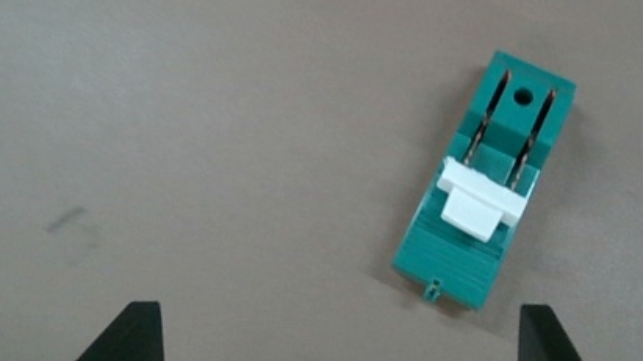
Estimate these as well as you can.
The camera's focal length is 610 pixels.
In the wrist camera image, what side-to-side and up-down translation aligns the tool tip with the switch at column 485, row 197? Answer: I'd say 56mm right and 16mm up.
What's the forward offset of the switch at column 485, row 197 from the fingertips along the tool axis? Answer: About 96mm, forward only.
